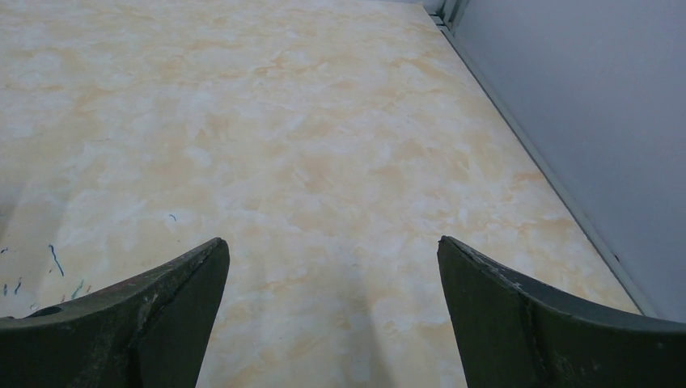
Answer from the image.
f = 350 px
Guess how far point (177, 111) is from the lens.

Depth: 29.3 centimetres.

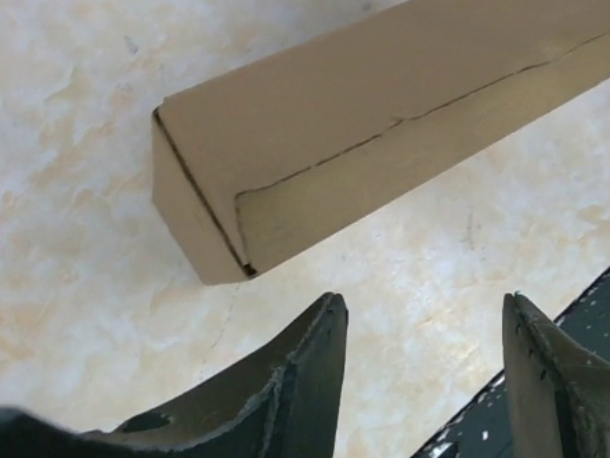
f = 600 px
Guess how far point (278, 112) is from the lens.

Depth: 18.4 centimetres.

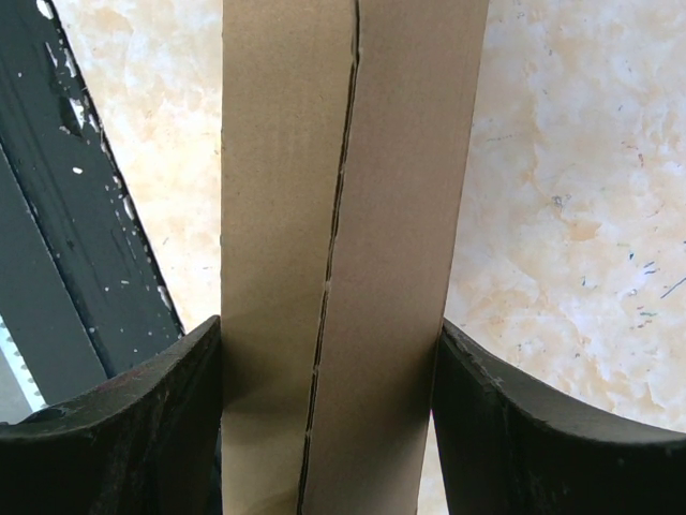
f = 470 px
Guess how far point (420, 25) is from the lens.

Depth: 10.4 centimetres.

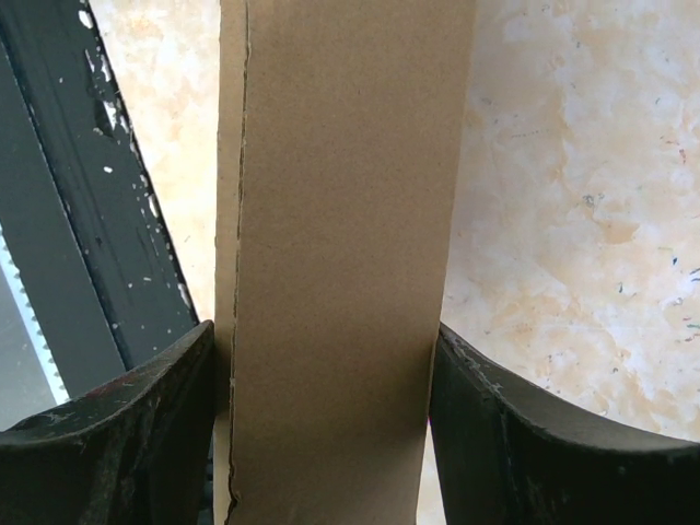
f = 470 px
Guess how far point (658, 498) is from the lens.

Depth: 4.8 centimetres.

